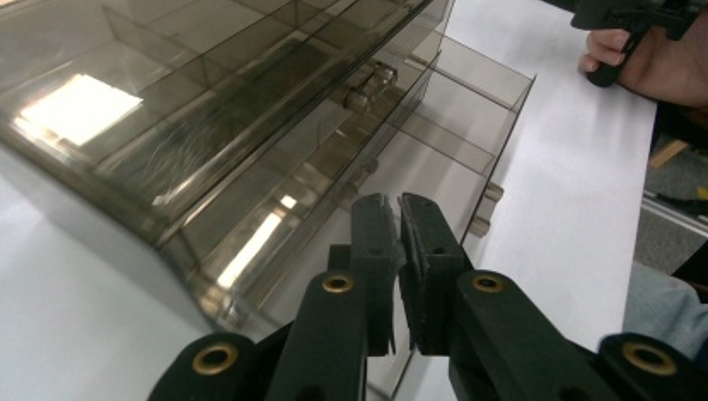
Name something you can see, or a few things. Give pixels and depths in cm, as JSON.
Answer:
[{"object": "box", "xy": [207, 106], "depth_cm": 13.0}, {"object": "open drawer", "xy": [456, 125], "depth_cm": 29.4}]

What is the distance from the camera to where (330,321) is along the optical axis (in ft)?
0.200

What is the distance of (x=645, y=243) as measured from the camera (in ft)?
3.862

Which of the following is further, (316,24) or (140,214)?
(316,24)

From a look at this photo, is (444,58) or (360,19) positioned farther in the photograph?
(444,58)

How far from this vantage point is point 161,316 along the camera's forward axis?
0.607 feet

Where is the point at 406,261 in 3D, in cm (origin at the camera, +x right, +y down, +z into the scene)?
(1.2, 1.4, 8.6)

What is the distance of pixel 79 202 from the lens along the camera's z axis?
0.106 meters

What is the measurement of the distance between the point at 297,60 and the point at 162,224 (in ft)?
0.288

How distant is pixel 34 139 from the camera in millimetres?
115

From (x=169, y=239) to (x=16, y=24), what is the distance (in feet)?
0.410

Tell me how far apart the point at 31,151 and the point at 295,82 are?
0.289 ft

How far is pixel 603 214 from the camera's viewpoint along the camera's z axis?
0.264m

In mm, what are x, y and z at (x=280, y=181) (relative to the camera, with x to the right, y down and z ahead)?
(-30, -8, 150)

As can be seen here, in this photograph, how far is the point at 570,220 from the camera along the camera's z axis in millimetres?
257

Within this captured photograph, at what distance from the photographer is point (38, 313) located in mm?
178

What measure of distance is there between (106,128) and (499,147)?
256 mm
